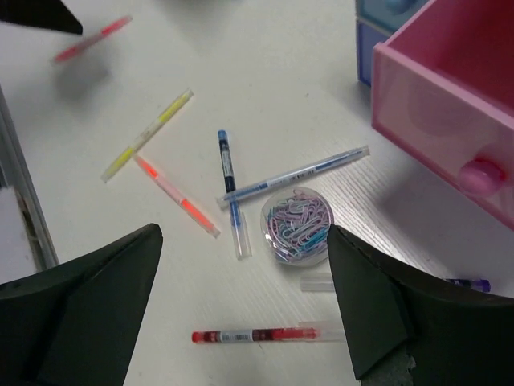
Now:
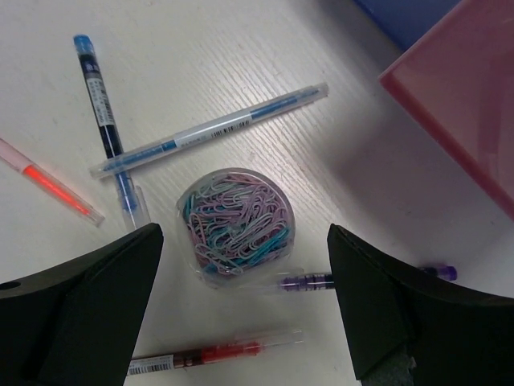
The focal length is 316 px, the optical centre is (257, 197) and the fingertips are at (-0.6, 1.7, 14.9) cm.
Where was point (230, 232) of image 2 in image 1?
[294, 228]
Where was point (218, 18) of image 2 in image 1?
[299, 115]
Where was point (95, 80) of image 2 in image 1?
[226, 152]
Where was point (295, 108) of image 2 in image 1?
[347, 162]
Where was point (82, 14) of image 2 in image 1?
[223, 119]
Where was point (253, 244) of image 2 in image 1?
[308, 236]
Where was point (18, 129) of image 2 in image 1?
[181, 180]
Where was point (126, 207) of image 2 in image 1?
[233, 223]
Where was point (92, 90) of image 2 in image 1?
[223, 157]
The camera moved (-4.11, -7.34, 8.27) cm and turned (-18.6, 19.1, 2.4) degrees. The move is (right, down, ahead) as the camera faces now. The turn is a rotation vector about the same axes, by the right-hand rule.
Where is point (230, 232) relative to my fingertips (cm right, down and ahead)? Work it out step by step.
Match in image 1: (294, 228)
Lens distortion: small
Without the rotation = (294, 228) rotated by (18.6, -19.1, -2.4) degrees = (185, 123)
Disparity in y = 123 - 232 = -109 px
Pixels from centre = 123 - 197 = -74 px
Depth = (focal length * move down - pixels from centre * move ahead) / disparity = (316 * (-7.34) - (-74) * 8.27) / (-109) = (-2319.44 - (-611.98)) / (-109) = -1707.46 / (-109) = 15.7 cm
Right of the camera = (x - centre x) * depth / focal length = (230 - 257) * 15.7 / 316 = -1.3 cm
Down from the camera = (y - centre y) * depth / focal length = (232 - 197) * 15.7 / 316 = 1.7 cm
From the fingertips = (right, down, depth) - fingertips = (-1.3, 1.7, 15.7) - (-0.6, 1.7, 14.9) = (-0.7, 0.0, 0.8) cm
If I closed now, would that point be between the fingertips? yes
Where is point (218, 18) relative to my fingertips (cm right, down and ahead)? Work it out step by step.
Match in image 1: (299, 115)
Lens distortion: small
Without the rotation = (299, 115) rotated by (18.6, -19.1, -2.4) degrees = (183, -12)
Disparity in x = 183 - 218 = -35 px
Pixels from centre = 183 - 257 = -74 px
Depth = (focal length * move right - pixels from centre * move ahead) / disparity = (316 * (-4.11) - (-74) * 8.27) / (-35) = (-1298.76 - (-611.98)) / (-35) = -686.78 / (-35) = 19.6 cm
Right of the camera: about -2.5 cm
Down from the camera: about -11.2 cm
From the fingertips = (right, down, depth) - fingertips = (-2.5, -11.2, 19.6) - (-0.6, 1.7, 14.9) = (-1.9, -12.9, 4.7) cm
If I closed now, would that point be between the fingertips? no
